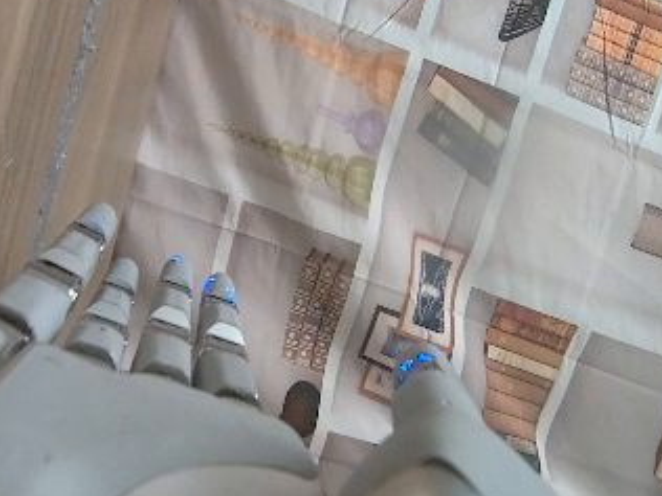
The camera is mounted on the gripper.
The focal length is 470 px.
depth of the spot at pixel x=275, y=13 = 528 mm.
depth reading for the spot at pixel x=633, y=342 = 676 mm.
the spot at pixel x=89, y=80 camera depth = 272 mm.
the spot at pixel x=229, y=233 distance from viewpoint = 541 mm.
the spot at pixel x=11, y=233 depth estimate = 208 mm.
